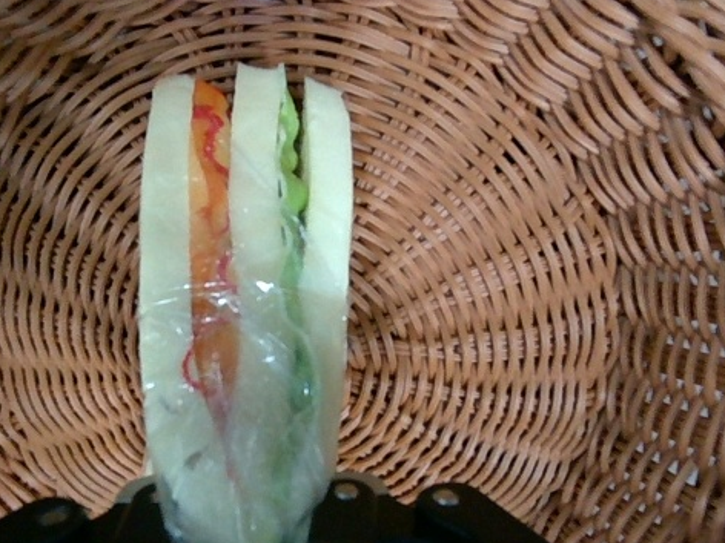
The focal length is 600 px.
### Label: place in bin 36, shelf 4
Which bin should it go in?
Bin 36

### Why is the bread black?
It isn't; the bread is white.

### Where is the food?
The food is in front of a woven wicker surface, next to the black gripper.

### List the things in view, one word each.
Sandwich, wrapper, wicker, gripper

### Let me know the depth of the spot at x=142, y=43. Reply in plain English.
It's about 168 mm away.

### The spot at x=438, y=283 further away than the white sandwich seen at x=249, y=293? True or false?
true

